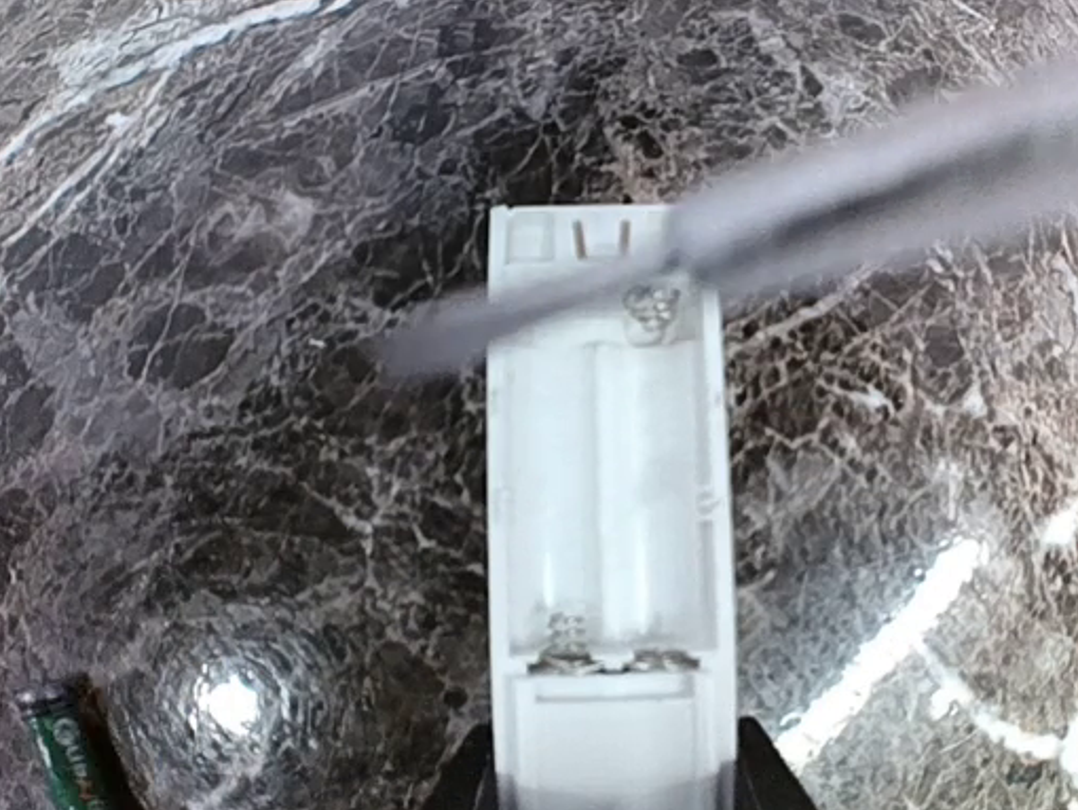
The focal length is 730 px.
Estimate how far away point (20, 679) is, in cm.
8.8
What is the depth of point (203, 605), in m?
0.096
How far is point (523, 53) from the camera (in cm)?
12.4
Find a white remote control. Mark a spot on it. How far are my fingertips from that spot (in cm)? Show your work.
Where the fingertips would meet: pixel (619, 752), depth: about 9.2 cm
White remote control: pixel (609, 557), depth: about 8.8 cm
Forward = object depth - fingertip depth = 8.8 - 9.2 = -0.4 cm
Right of the fingertips: about -0.1 cm
Down from the fingertips: about -3.1 cm
Total distance = sqrt(forward^2 + right^2 + down^2) = sqrt((-0.4)^2 + (-0.1)^2 + (-3.1)^2) = 3.1 cm
